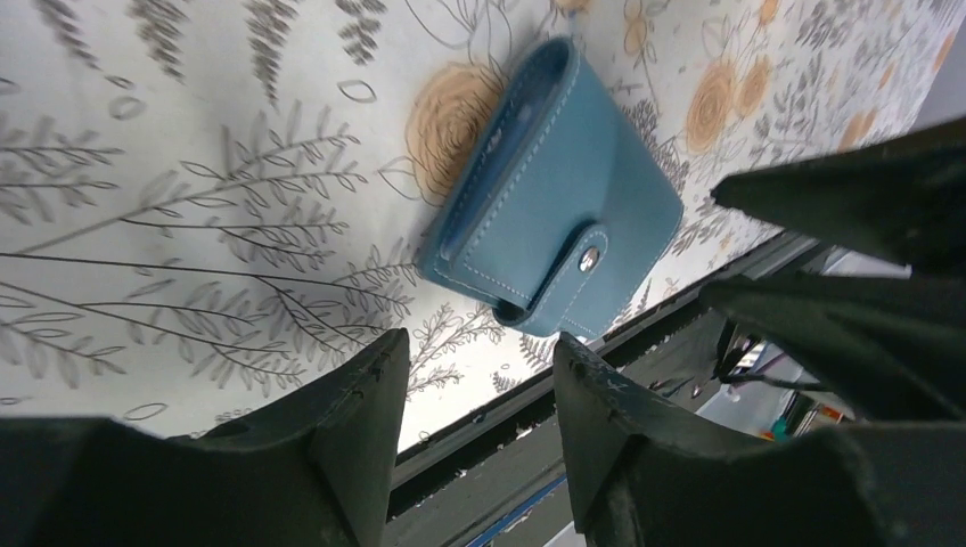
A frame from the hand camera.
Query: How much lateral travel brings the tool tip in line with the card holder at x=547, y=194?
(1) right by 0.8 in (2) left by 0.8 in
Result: (1) right by 0.8 in
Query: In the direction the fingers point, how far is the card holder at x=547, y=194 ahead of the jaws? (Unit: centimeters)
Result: 3.0 cm
